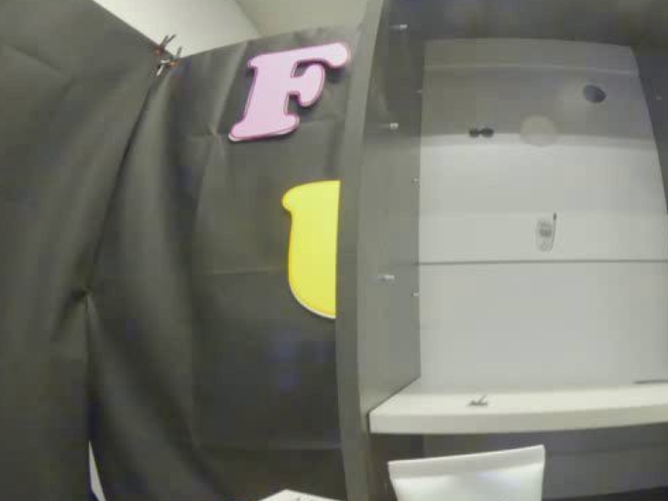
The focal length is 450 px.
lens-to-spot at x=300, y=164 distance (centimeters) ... 101.9
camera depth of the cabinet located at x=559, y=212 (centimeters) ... 56.5
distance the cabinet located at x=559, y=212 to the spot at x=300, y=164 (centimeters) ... 62.8
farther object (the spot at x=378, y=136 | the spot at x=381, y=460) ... spot at x=378, y=136
